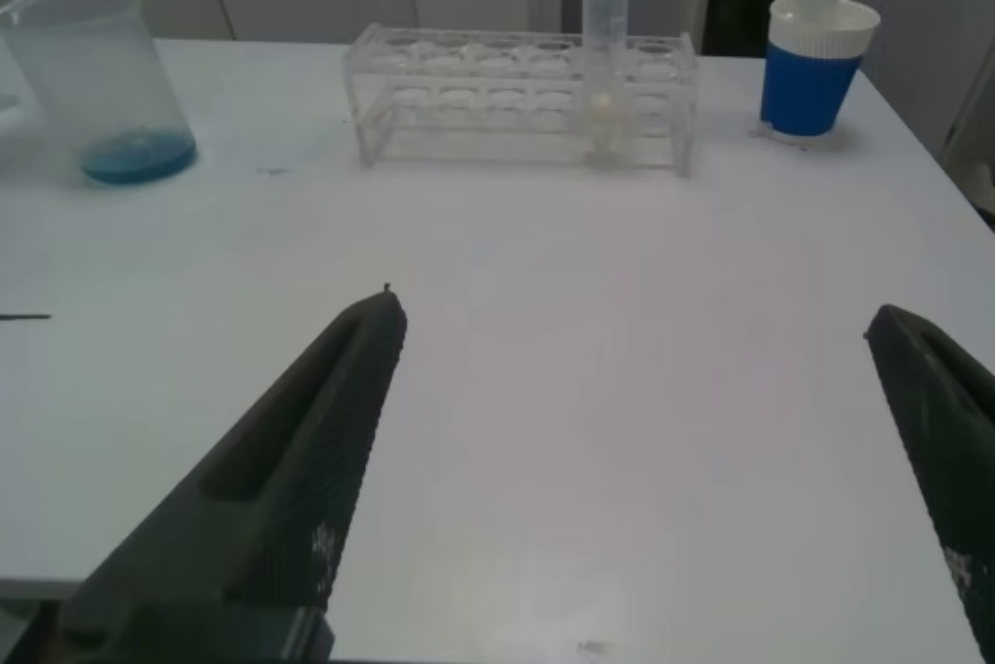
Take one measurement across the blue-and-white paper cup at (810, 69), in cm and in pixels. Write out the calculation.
Physical span ≈ 6.4 cm
Opposite edges: (765, 65), (853, 74)
Apparent span = √((853 - 765)² + (74 - 65)²) = 88 px
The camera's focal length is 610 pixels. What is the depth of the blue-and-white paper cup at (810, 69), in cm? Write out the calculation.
Depth = focal length × physical span / apparent span = 610 × 6.4 / 88 = 44.4 cm
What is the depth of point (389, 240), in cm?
37.7
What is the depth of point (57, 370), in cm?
29.6
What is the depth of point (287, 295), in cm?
33.9
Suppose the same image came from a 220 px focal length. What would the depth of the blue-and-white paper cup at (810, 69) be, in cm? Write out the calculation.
Depth = focal length × physical span / apparent span = 220 × 6.4 / 88 = 16.0 cm
